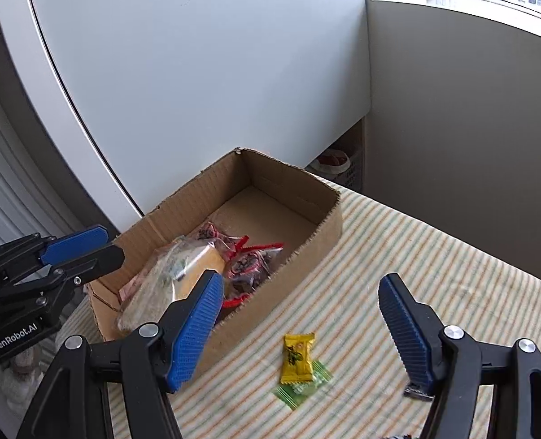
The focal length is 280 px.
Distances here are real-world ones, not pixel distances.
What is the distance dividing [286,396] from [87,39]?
0.398 meters

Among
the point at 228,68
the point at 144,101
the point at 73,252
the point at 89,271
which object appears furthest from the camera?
the point at 228,68

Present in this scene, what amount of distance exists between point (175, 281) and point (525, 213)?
30.35 inches

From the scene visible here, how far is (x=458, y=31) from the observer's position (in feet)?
1.194

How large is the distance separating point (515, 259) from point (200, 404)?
2.851ft

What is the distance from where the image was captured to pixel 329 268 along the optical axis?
27.5cm

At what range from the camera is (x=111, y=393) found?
221mm

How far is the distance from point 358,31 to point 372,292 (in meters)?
0.566

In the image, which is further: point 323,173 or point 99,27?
point 323,173

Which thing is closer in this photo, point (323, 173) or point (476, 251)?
point (476, 251)

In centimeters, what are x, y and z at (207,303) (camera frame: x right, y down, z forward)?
(-2.4, 3.2, 10.0)

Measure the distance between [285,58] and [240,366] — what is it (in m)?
0.450

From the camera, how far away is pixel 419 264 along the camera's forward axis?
24.8 centimetres

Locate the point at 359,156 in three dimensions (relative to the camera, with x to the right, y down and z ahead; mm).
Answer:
(272, -194, 800)

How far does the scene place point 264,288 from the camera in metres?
0.212

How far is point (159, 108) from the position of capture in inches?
12.22

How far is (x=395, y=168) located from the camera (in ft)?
2.455

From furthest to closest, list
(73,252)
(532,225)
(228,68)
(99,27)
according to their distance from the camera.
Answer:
(532,225), (228,68), (99,27), (73,252)

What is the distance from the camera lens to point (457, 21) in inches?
13.78

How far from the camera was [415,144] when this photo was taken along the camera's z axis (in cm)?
64.2

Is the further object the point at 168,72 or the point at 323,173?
the point at 323,173

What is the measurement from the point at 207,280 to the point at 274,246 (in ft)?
0.607

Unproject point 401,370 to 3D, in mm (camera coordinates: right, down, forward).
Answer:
(107, 131, 191)
